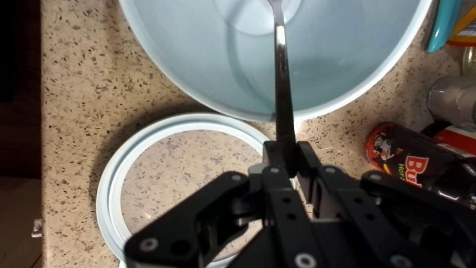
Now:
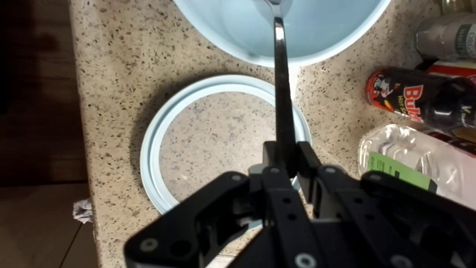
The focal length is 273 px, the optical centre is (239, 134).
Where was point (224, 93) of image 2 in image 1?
[202, 131]
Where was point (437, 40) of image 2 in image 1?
[452, 103]
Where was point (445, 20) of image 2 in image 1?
[464, 82]
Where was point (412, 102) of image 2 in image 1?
[413, 176]
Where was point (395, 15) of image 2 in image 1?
[407, 68]
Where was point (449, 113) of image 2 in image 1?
[456, 198]
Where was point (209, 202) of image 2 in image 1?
on the gripper
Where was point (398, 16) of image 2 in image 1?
[410, 70]
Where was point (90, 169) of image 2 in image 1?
[43, 194]
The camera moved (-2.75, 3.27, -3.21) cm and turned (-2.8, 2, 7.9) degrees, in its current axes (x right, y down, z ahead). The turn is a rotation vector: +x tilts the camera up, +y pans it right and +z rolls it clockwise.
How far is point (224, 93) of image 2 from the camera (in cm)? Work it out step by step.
In image 1: (202, 131)
Lens distortion: small
Without the rotation = (202, 131) rotated by (2.8, -2, -7.9) degrees = (191, 123)
Shift in x = 191 - 224 = -33 px
Pixels from centre = 191 - 239 = -48 px
Depth = (focal length × move right - pixels from centre × move ahead) / shift = (273 × (-2.75) - (-48) × (-3.21)) / (-33) = (-750.75 - 154.08) / (-33) = -904.83 / (-33) = 27.4 cm
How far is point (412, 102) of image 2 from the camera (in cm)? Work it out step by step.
In image 1: (413, 176)
Lens distortion: small
Without the rotation = (413, 176) rotated by (2.8, -2, -7.9) degrees = (402, 139)
Shift in y = 139 - 102 = 37 px
Pixels from centre = 139 - 134 = 5 px
Depth = (focal length × move down - pixels from centre × move ahead) / shift = (273 × 3.27 - 5 × (-3.21)) / 37 = (892.71 - (-16.05)) / 37 = 908.76 / 37 = 24.6 cm
